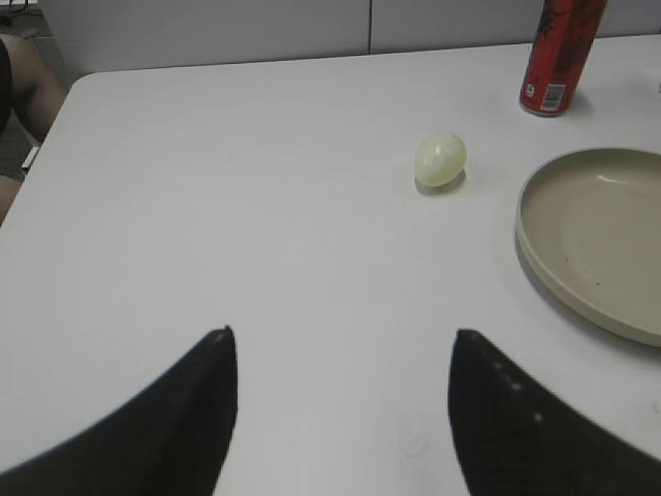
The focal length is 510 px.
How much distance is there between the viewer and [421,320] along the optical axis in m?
0.38

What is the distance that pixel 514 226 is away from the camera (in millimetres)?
424

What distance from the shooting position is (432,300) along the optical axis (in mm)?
388

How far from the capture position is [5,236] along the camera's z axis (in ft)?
1.50

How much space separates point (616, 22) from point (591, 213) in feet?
1.22

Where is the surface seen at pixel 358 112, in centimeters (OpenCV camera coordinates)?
(3.2, -13.3, 56.9)

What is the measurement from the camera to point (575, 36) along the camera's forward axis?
0.48 metres

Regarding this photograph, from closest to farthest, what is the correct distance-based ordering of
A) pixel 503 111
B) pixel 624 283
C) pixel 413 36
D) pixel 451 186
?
pixel 624 283
pixel 451 186
pixel 503 111
pixel 413 36

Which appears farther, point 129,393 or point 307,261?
point 307,261

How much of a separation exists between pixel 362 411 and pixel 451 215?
19.7 cm

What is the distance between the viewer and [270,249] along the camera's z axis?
0.43 metres

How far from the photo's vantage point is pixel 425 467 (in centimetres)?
30.9

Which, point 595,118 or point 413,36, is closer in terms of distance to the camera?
point 595,118

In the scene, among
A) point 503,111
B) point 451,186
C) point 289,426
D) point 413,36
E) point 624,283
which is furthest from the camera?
point 413,36

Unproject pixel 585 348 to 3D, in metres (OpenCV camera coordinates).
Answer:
(0.177, 0.082, 0.356)

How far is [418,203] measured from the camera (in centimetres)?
46.4

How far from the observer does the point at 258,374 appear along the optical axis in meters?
0.36

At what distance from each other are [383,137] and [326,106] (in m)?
0.09

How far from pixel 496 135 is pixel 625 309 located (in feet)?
0.74

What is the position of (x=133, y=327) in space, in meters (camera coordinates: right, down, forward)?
(-0.149, 0.073, 0.387)

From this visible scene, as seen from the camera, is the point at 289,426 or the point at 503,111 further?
the point at 503,111

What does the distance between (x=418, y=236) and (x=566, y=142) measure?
0.21 meters

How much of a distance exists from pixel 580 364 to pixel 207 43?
0.55 meters
